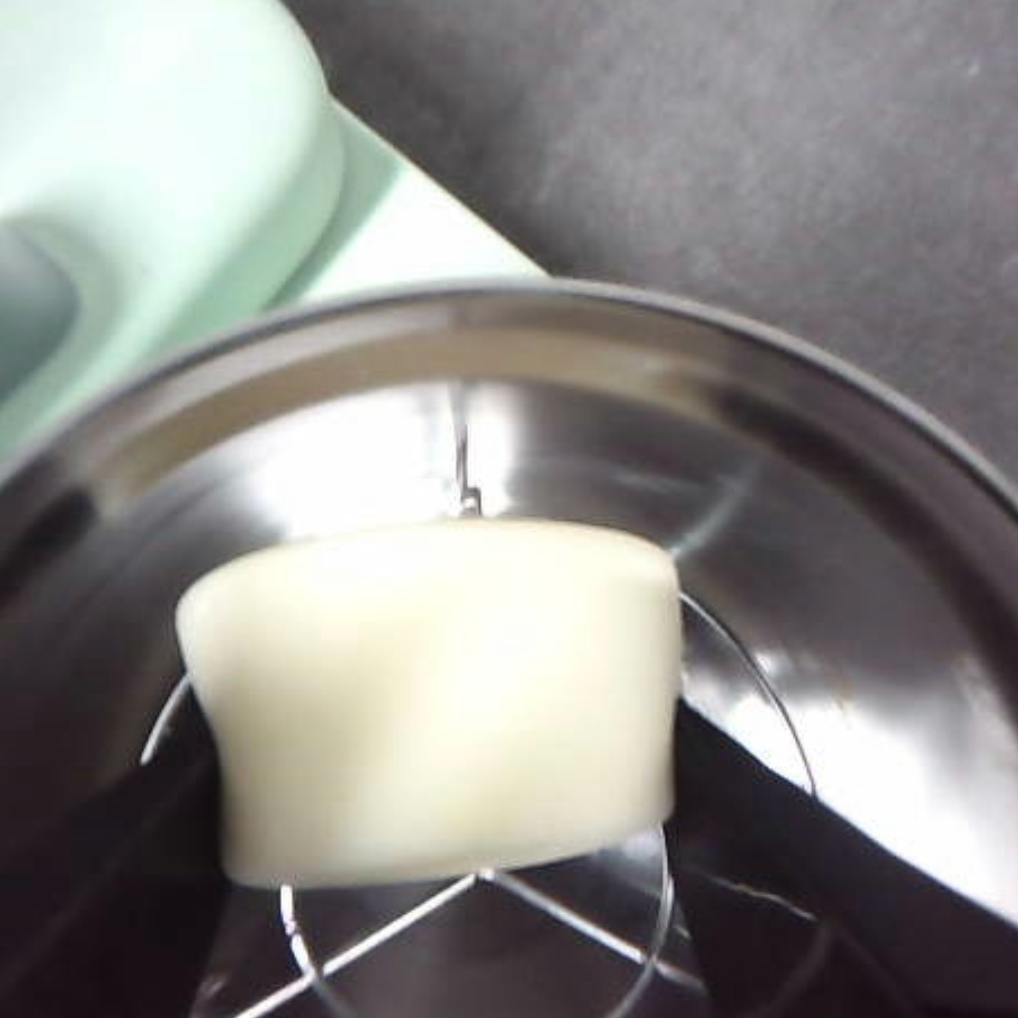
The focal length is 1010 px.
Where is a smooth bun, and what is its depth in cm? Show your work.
Location: (434, 700)
Endpoints: (211, 732), (683, 664)
Size in the image = √((683 - 211)² + (732 - 664)²) = 477 px
Actual size ≈ 5.1 cm
Distance = focal length · actual size / size in the image = 1010 · 5.1 / 477 = 10.8 cm
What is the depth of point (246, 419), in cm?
11.1
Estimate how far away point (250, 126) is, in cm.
17.0
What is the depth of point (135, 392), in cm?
10.1
